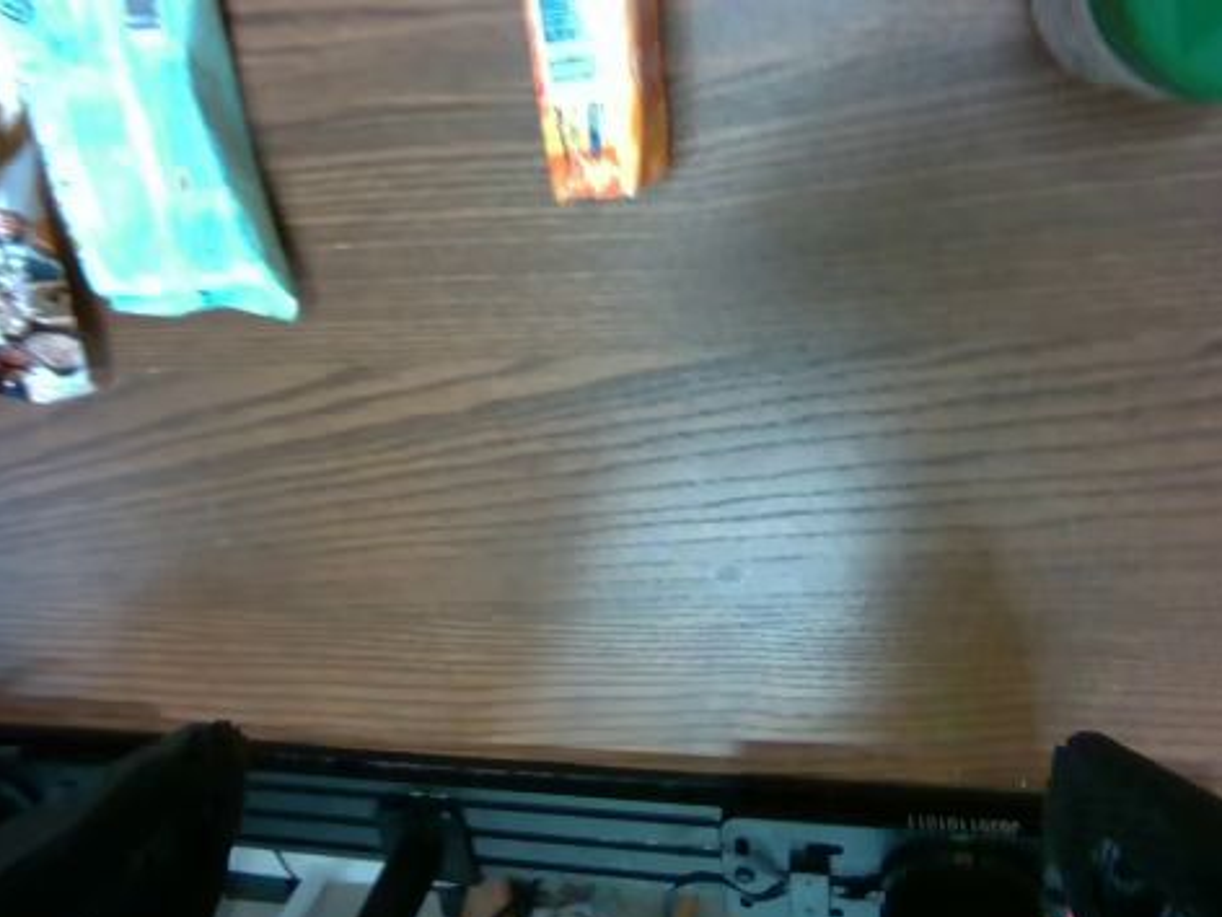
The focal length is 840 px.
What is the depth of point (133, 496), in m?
0.380
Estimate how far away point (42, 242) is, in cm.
31.4
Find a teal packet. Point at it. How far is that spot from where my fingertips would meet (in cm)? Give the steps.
Where the fingertips would meet: pixel (648, 771), depth ≈ 9.5 cm
Teal packet: pixel (125, 60), depth ≈ 26.8 cm
Ahead = object depth − fingertip depth = 26.8 − 9.5 = 17.3 cm
Right of the fingertips ≈ -16.9 cm
Down from the fingertips ≈ -16.5 cm
Total distance = √(ahead² + right² + down²) = √(17.3² + (-16.9)² + (-16.5)²) = 29.3 cm
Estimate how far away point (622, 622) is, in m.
0.355
